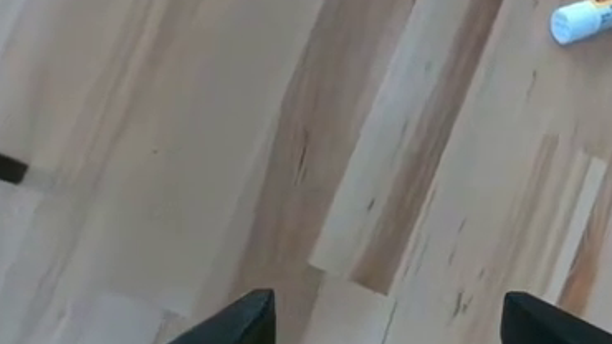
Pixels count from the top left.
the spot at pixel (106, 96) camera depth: 277mm.
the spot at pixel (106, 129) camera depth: 275mm.
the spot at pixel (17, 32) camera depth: 280mm.
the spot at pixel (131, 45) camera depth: 281mm.
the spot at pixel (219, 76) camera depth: 280mm.
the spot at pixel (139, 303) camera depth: 264mm.
